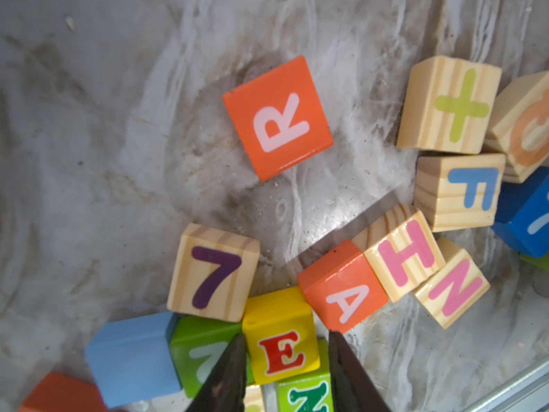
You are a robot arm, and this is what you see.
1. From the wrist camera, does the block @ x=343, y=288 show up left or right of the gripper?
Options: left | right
right
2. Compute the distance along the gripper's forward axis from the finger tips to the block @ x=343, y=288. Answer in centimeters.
1.3 centimeters.
